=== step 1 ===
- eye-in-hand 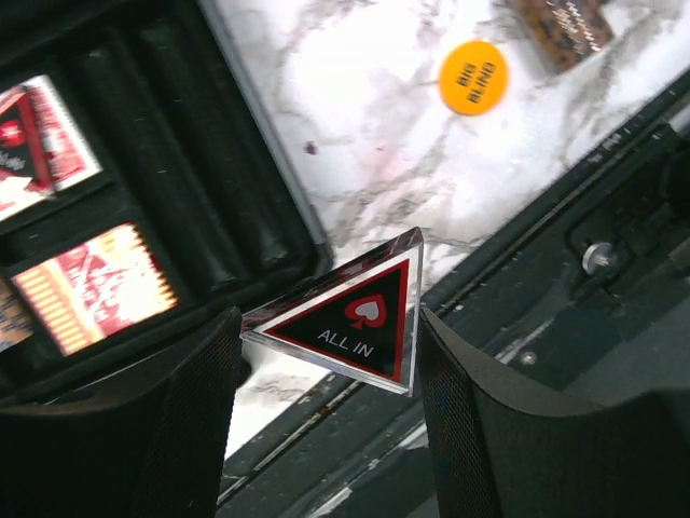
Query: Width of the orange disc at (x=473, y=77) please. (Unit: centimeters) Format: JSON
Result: {"result_cm": 4.8}
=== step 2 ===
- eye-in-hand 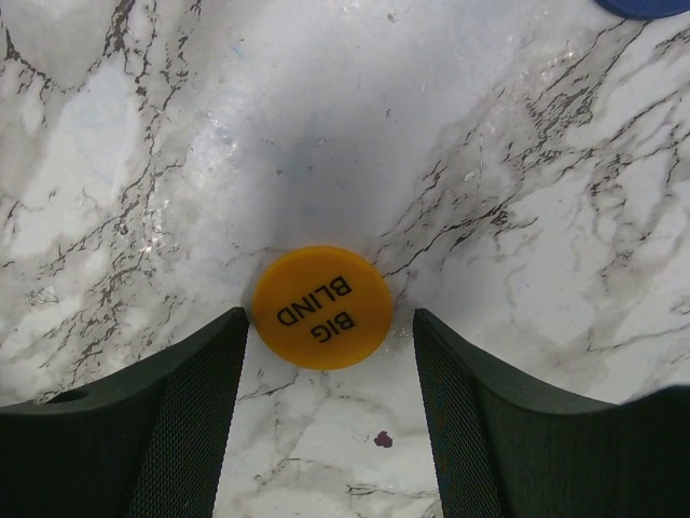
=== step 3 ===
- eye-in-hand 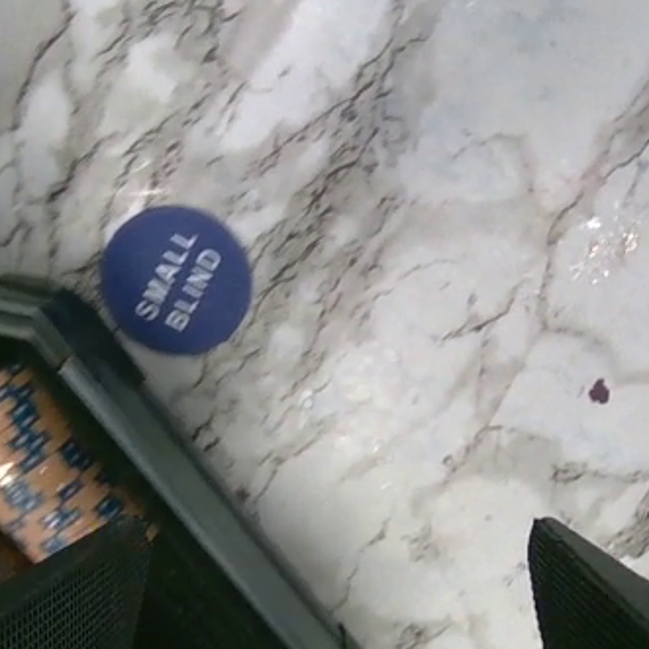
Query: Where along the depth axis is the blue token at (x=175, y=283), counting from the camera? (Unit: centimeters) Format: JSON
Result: {"result_cm": 24.7}
